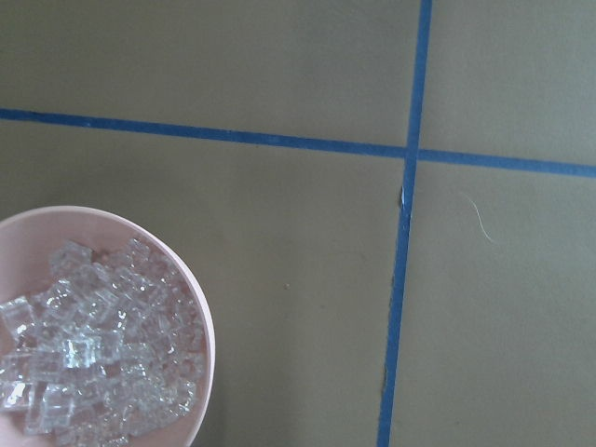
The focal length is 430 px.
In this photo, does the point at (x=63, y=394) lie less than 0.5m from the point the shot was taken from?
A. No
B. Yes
B. Yes
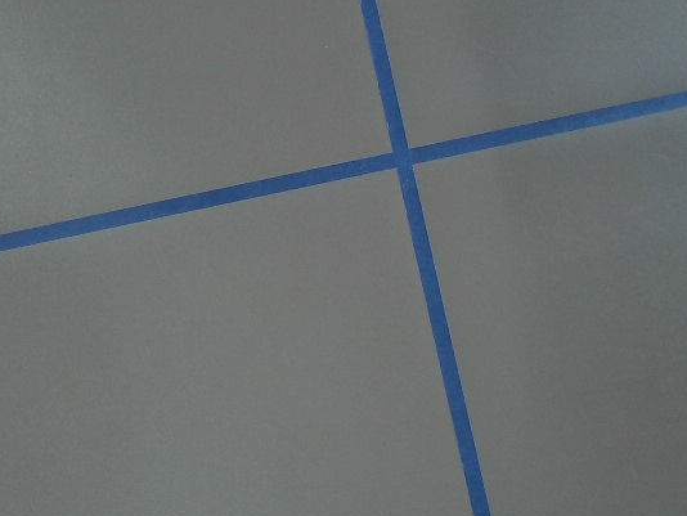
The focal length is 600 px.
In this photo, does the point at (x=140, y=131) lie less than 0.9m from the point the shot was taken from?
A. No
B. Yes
B. Yes
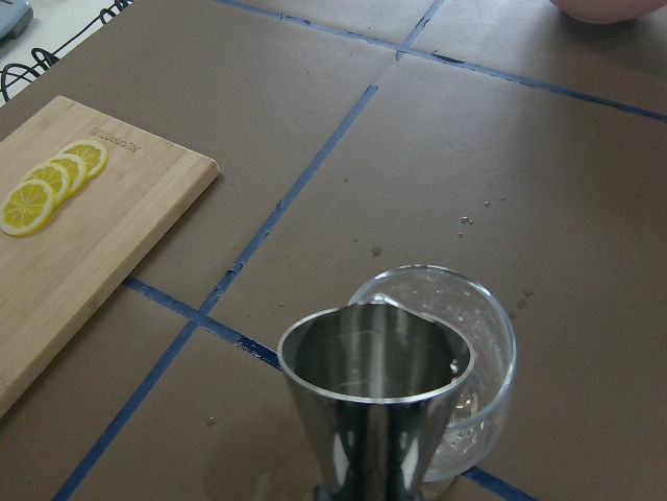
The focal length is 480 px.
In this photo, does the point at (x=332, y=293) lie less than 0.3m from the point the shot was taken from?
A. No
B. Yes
A. No
